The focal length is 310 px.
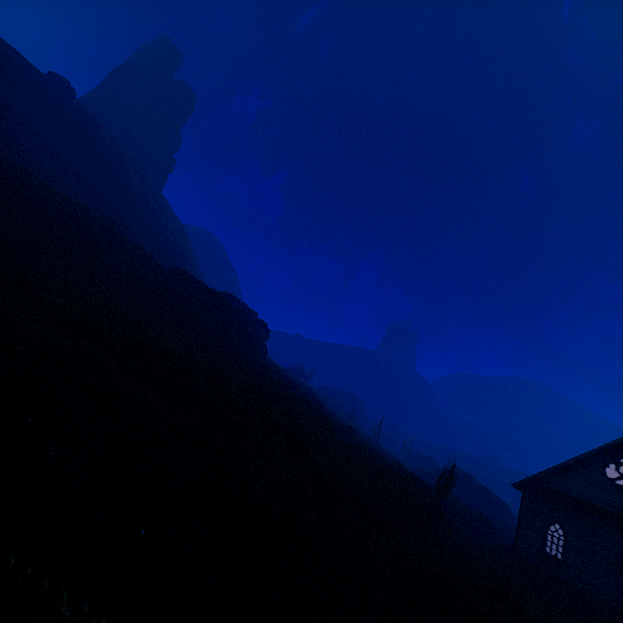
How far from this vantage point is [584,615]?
1662 centimetres

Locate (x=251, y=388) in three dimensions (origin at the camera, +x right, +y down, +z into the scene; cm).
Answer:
(-401, 518, 2084)

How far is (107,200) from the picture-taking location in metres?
40.9

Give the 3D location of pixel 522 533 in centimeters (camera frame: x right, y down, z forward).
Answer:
(1387, 1464, 2050)

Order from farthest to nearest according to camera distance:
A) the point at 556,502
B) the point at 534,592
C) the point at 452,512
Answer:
the point at 452,512 > the point at 556,502 > the point at 534,592

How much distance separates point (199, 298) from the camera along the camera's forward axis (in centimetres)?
3362

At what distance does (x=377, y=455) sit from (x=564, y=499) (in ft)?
45.3

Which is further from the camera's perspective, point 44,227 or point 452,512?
point 452,512

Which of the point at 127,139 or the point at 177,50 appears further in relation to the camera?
the point at 177,50

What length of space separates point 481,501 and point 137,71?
94269mm

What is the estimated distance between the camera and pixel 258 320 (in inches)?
1774

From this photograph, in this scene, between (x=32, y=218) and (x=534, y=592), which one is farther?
(x=32, y=218)

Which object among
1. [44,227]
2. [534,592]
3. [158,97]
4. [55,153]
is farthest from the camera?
[158,97]

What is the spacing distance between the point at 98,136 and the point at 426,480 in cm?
7117

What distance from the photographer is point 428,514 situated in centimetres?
1789

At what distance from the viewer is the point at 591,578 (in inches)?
698

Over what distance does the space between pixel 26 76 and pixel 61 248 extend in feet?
103

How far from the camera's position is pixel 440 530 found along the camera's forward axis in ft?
58.9

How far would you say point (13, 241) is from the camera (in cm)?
1817

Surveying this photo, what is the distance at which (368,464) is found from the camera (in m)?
20.6

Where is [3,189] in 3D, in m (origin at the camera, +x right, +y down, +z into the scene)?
(-20.15, -7.99, 20.38)

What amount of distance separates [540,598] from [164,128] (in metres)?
80.5

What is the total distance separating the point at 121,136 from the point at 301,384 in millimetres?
57574
